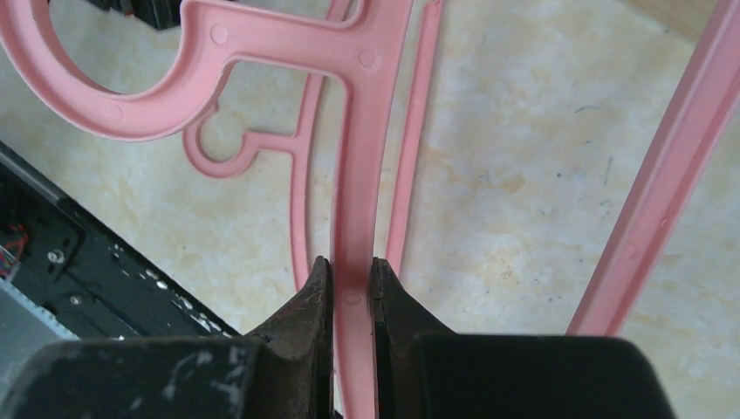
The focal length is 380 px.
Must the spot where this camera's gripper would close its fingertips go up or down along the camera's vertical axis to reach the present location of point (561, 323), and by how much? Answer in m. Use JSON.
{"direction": "down", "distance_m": 0.078}

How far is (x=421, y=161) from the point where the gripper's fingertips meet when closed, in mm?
206

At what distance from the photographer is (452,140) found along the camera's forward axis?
0.33 meters

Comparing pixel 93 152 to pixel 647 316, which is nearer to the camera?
pixel 647 316

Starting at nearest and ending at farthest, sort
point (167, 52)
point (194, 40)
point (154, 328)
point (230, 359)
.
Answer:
point (230, 359), point (194, 40), point (167, 52), point (154, 328)

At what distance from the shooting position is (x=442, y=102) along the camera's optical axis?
330 mm

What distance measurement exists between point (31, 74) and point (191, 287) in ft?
0.99

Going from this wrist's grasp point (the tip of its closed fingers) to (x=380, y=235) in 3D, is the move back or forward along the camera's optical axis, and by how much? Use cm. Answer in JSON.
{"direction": "forward", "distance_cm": 20.0}

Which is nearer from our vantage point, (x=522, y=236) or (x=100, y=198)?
(x=522, y=236)

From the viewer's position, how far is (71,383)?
0.102 ft

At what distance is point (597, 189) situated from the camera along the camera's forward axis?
318 millimetres

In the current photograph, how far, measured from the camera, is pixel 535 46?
31.4 cm

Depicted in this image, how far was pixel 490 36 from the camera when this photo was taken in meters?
0.32

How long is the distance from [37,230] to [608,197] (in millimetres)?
561

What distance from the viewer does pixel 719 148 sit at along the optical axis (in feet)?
0.99

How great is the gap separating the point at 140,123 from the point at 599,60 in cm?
33.7

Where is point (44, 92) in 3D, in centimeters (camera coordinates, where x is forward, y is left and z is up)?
(12.0, 10.5, 3.8)

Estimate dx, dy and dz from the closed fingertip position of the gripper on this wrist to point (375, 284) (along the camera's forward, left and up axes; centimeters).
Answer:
(-3.8, -0.6, -0.1)

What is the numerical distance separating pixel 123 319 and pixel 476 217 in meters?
0.38

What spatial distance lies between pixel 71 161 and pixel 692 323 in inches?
24.03

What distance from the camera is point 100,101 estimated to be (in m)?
0.12

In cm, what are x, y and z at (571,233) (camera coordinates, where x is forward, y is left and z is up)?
(32.5, -17.4, -1.9)

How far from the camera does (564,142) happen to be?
31.9 cm

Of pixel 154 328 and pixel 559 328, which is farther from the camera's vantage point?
pixel 154 328

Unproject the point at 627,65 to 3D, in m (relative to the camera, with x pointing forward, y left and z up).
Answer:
(0.305, -0.211, 0.120)

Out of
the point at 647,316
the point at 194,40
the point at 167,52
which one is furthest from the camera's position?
the point at 167,52

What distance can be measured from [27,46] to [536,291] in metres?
0.36
